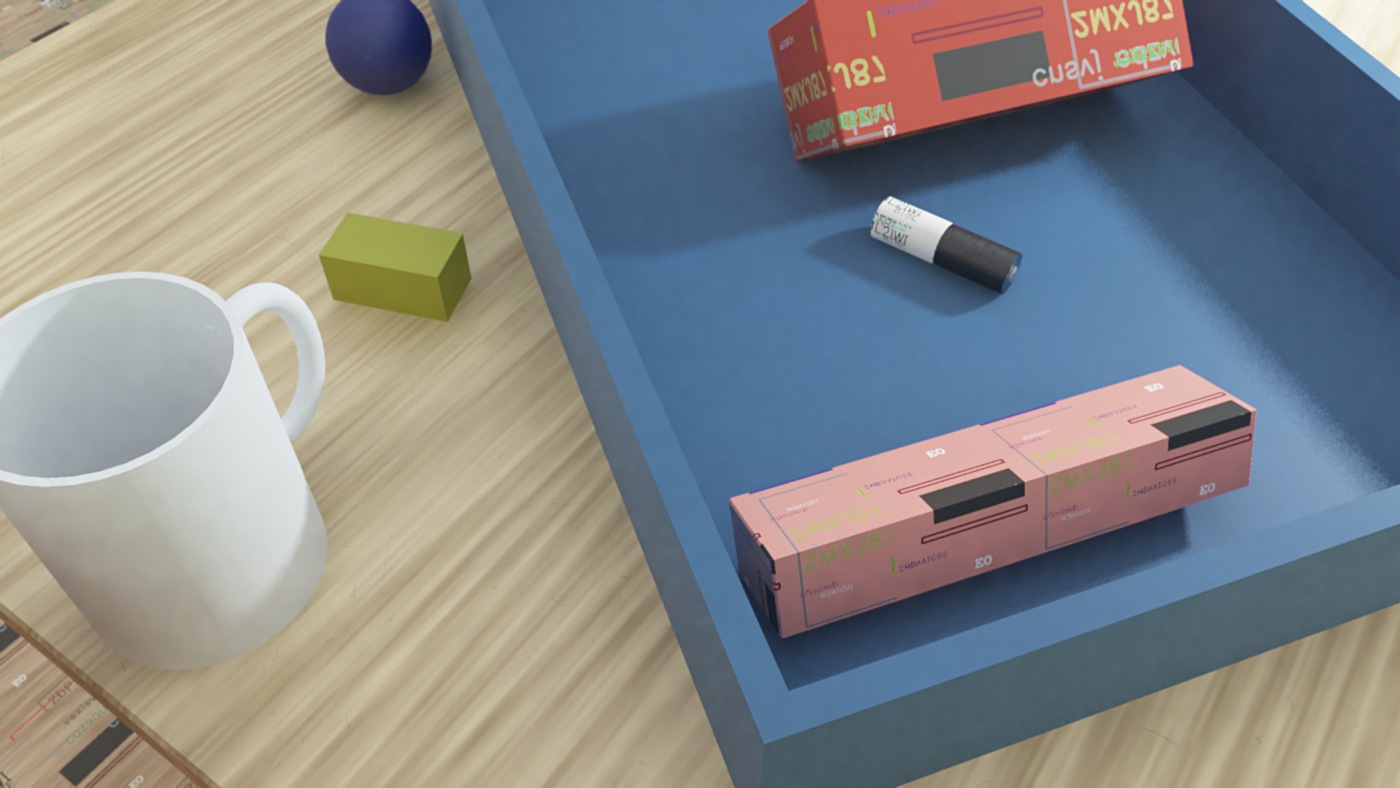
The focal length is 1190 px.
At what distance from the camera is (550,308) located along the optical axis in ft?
1.80

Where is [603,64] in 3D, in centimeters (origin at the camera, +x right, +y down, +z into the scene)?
(-5.5, -18.9, 68.1)

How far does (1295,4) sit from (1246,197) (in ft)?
0.32

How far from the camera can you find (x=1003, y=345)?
539mm

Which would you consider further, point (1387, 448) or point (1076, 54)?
point (1076, 54)

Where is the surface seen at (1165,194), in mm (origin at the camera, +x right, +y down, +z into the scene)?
(239, -102, 607)

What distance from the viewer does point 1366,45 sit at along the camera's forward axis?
70.0cm

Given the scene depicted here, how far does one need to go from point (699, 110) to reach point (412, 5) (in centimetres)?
16.5

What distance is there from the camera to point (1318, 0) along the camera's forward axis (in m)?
0.73

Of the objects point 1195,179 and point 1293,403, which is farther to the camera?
point 1195,179

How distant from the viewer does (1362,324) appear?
0.55 metres

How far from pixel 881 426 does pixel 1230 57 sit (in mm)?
310

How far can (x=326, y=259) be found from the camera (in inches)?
21.25

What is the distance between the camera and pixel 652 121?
25.43 inches

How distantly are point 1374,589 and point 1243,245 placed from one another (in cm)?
21.0

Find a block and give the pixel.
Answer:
(396, 266)

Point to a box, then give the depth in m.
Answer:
[987,496], 0.426 m

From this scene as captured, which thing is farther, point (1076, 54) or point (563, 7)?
point (563, 7)

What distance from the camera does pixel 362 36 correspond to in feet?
2.04
